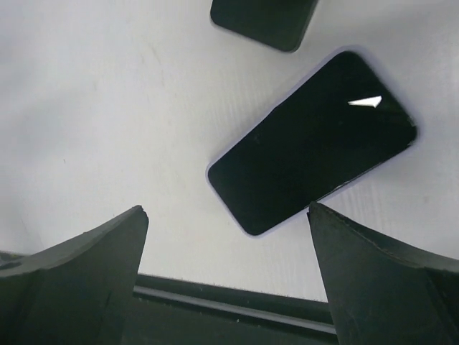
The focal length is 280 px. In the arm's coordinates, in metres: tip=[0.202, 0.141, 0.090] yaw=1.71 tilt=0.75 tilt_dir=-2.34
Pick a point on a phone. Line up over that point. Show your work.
Phone: at (341, 125)
Going straight down, the gripper lands at: (278, 173)
Gap right in the image ~ 0.042 m
Gap up in the image ~ 0.039 m
Image right, in the arm's axes = (cos(yaw), sin(yaw)) = (cos(1.71), sin(1.71)) = (-0.139, 0.990)
Image up, in the arm's axes = (-sin(yaw), cos(yaw)) = (-0.990, -0.139)
Move = gap right * image right + gap up * image up = 0.042 * (-0.139, 0.990) + 0.039 * (-0.990, -0.139) = (-0.044, 0.036) m
Goal = tip + move = (0.202, 0.141) + (-0.044, 0.036) = (0.158, 0.177) m
Length of the move = sqrt((-0.044)**2 + 0.036**2) = 0.057 m
Lined up before the move (within 0.02 m)? 0.057 >= 0.02, so no
